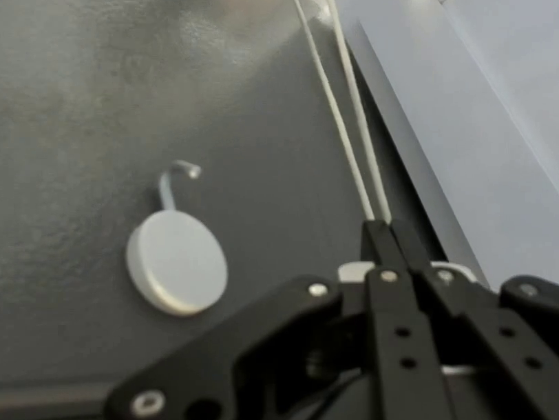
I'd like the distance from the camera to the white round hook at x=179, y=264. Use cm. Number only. 15.7
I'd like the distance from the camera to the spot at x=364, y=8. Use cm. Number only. 39.9
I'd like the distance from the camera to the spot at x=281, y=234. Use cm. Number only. 21.9
